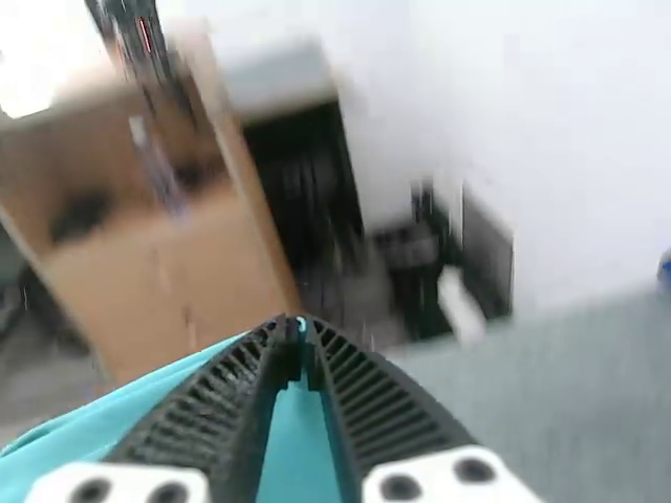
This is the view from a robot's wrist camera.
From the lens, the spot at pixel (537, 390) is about 0.438m away.
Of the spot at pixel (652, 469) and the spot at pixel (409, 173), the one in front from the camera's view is the spot at pixel (652, 469).
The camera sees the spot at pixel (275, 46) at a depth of 1.223m.
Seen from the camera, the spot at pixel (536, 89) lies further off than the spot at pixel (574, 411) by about 0.291m.
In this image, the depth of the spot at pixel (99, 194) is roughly 1.061m.
